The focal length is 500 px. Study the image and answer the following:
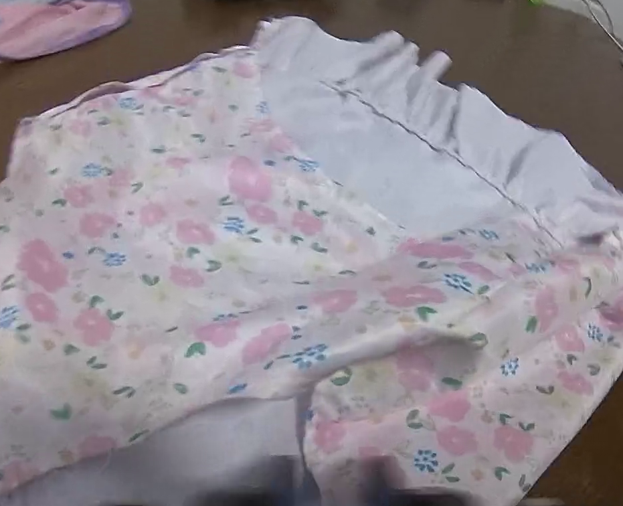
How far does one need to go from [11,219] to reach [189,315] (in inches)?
4.21

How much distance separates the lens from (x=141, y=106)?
28.7 cm

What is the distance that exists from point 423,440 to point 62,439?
0.422 ft

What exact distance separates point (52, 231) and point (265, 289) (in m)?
0.106

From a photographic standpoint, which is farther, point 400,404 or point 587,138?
point 587,138

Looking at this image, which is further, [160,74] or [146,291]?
[160,74]

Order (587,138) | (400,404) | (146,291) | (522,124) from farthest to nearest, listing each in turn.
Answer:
(587,138) > (522,124) > (146,291) > (400,404)

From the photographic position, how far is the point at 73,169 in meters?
0.239

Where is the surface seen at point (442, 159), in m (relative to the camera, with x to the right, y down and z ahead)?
(0.081, -0.061, 0.306)

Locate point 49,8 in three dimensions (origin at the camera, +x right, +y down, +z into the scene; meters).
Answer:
(-0.251, -0.251, 0.396)

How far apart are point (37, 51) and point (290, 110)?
0.240 m

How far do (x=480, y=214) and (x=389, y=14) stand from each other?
348mm

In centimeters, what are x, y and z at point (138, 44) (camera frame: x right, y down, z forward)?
(-14.4, -18.2, 38.1)

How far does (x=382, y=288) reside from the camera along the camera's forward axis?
206mm

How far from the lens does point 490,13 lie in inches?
24.69

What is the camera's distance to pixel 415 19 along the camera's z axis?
52.0 cm

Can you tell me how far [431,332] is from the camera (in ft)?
0.595

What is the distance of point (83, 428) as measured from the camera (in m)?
0.153

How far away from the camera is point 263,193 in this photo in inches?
10.01

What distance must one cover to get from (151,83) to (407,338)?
9.60 inches

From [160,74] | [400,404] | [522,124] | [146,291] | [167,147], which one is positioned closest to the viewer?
[400,404]

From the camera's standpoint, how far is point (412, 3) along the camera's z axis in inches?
22.38

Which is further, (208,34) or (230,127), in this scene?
(208,34)
